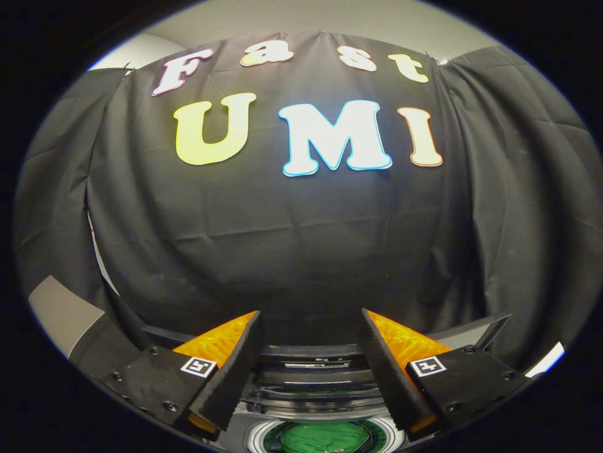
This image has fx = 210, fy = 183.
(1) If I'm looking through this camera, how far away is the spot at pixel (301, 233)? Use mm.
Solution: 688 mm or so.
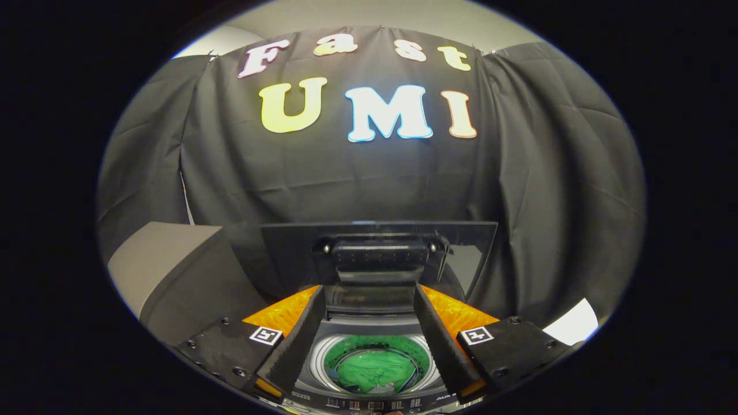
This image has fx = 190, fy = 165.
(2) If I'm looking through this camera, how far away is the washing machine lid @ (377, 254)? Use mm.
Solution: 230 mm or so.
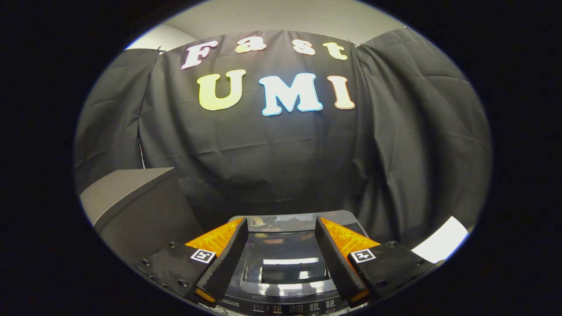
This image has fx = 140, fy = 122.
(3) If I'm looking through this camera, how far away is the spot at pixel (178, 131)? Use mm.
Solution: 715 mm or so.
